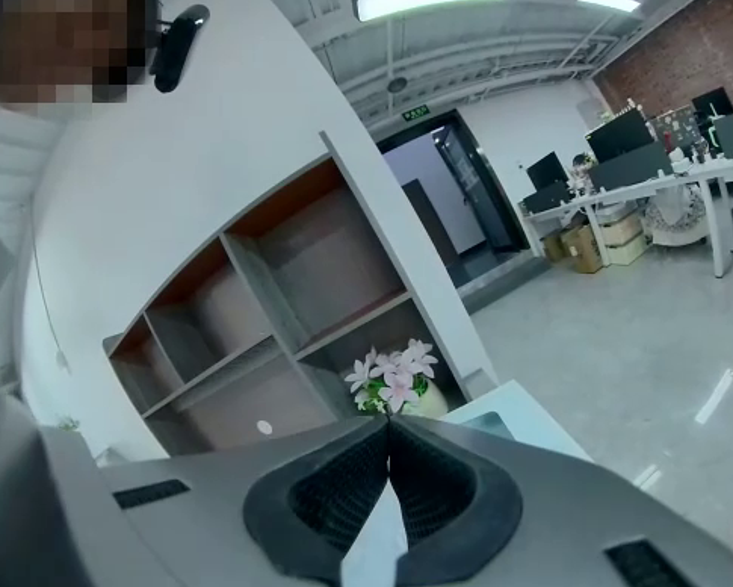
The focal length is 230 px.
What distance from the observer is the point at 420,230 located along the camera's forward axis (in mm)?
492

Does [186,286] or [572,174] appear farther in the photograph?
[572,174]

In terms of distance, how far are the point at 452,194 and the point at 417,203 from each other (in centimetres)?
56.2

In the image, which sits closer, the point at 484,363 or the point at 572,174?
the point at 484,363

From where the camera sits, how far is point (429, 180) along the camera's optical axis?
3.25 metres

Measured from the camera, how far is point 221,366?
43.4cm

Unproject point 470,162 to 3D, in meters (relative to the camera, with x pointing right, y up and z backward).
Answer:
(1.472, 1.936, -2.896)

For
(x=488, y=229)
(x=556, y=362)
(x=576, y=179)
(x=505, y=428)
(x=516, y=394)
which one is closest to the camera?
(x=505, y=428)

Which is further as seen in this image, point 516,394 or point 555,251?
point 555,251

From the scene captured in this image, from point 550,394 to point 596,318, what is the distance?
2.693ft

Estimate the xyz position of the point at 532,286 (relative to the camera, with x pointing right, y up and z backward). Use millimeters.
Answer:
(2014, 106, -2367)

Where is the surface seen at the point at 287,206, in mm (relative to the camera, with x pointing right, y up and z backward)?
(-166, 182, -462)

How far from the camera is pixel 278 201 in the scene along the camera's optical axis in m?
0.42

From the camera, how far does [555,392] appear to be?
3.299ft

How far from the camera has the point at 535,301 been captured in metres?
2.04

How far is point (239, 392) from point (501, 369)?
170.6 cm

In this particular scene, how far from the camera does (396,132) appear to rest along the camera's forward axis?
2843 mm

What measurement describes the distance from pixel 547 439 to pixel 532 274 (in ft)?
10.27

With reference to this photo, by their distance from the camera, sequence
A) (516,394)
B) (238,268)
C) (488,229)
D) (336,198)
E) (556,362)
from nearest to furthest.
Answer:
(516,394)
(238,268)
(336,198)
(556,362)
(488,229)

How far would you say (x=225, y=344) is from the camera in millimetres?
575

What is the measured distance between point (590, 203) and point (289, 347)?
2756 millimetres

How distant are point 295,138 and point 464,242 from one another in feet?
10.76

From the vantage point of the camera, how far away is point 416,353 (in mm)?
400
